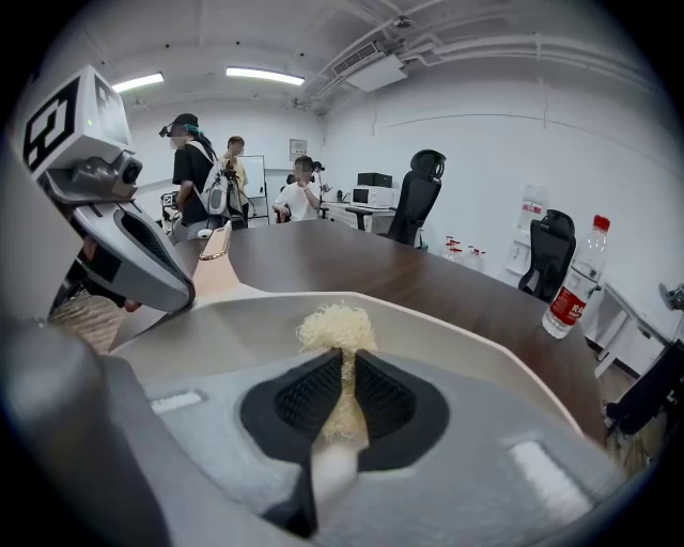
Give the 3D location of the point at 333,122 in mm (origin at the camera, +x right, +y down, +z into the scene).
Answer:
(-277, -3698, 3267)

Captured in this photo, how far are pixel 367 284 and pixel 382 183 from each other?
2.503 meters

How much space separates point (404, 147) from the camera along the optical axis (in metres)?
2.179

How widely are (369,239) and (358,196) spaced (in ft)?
5.152

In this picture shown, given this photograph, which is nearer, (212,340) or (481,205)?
(212,340)

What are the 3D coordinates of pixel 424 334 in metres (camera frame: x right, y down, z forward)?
(0.061, 0.051, 0.112)

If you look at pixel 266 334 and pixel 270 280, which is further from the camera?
pixel 270 280

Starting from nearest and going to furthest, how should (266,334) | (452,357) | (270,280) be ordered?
(452,357)
(266,334)
(270,280)

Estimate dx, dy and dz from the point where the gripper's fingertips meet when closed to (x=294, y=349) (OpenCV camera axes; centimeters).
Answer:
(-4.1, 2.5, 3.6)

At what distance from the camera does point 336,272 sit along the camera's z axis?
0.359 m

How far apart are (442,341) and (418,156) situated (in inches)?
44.20

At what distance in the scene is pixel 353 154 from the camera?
3.029 metres

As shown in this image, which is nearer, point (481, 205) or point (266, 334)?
point (266, 334)

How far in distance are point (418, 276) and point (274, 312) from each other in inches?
12.83

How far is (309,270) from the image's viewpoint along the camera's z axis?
36.4cm

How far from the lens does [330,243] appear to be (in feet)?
1.799

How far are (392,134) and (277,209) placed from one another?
7.692ft

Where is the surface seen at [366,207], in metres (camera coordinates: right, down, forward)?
(0.256, -0.740, 1.889)

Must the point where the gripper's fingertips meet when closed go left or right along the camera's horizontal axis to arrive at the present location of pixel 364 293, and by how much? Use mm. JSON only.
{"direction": "right", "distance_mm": 43}

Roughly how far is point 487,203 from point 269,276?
231.9 cm

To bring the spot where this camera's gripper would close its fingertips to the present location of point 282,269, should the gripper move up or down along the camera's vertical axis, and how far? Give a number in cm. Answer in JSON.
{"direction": "up", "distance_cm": 5.0}

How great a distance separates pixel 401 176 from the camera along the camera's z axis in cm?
234.2

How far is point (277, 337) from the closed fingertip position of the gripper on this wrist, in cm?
5.9

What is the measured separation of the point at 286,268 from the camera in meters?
0.371

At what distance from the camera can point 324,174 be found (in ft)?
12.886

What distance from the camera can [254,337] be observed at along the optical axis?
12.4 centimetres

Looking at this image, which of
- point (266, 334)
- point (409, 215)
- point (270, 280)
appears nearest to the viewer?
point (266, 334)
